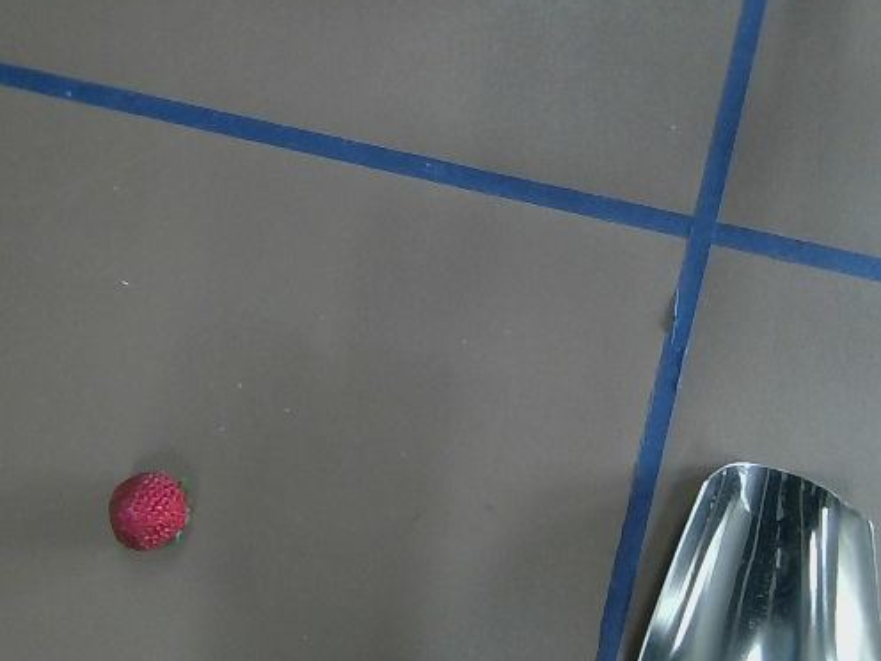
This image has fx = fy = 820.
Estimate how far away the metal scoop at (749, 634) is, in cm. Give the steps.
Real size ≈ 9.3 cm
Endpoints: (647, 634), (880, 634)
Apparent size = 880 − 647 = 233 px
Distance from the camera = focal length × real size ÷ apparent size = 820 × 9.3 ÷ 233 = 32.7 cm
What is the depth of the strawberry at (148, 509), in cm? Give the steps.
Real size ≈ 3.1 cm
Endpoints: (140, 473), (156, 546)
Apparent size = √((156 − 140)² + (546 − 473)²) = 75 px
Distance from the camera = focal length × real size ÷ apparent size = 820 × 3.1 ÷ 75 = 33.9 cm
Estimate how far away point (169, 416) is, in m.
0.36
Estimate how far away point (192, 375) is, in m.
0.36
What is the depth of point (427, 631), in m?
0.35
